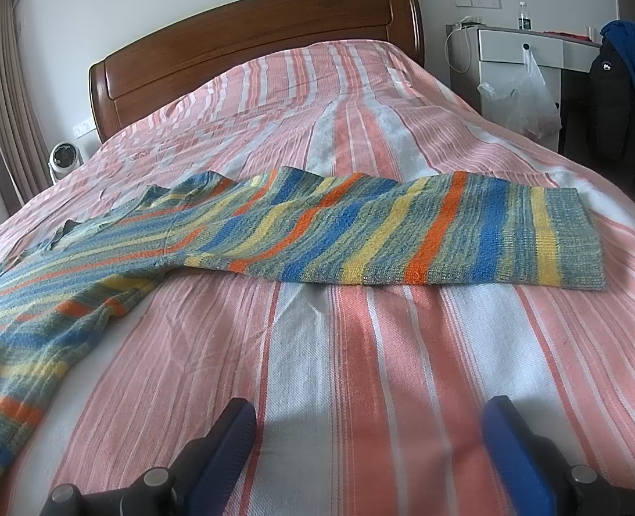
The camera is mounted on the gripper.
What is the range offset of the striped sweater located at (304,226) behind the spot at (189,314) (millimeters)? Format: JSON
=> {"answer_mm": 45}
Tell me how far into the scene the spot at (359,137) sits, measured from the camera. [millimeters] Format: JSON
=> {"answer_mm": 389}
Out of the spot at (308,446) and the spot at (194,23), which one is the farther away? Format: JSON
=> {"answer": "spot at (194,23)"}
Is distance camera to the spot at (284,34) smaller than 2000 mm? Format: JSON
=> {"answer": true}
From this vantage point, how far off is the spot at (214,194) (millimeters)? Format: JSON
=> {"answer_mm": 341}
